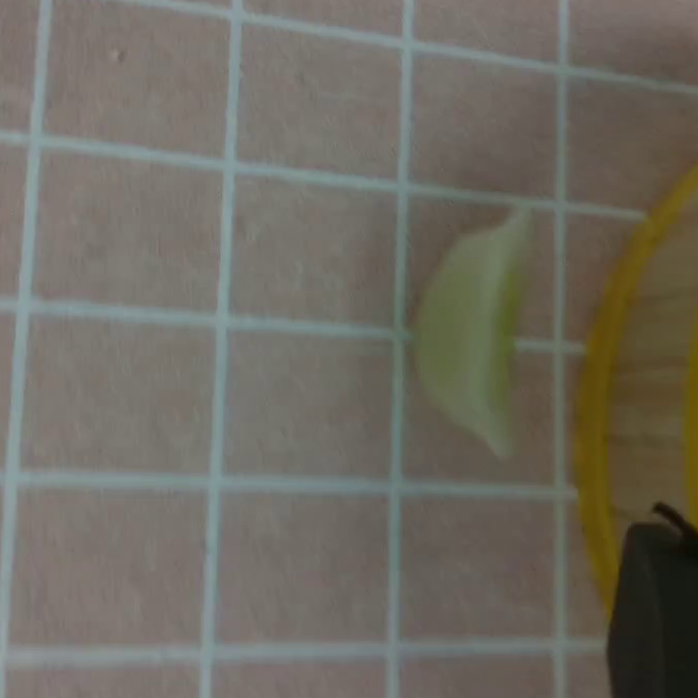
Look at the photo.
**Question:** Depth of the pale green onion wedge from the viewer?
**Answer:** Roughly 10.3 inches

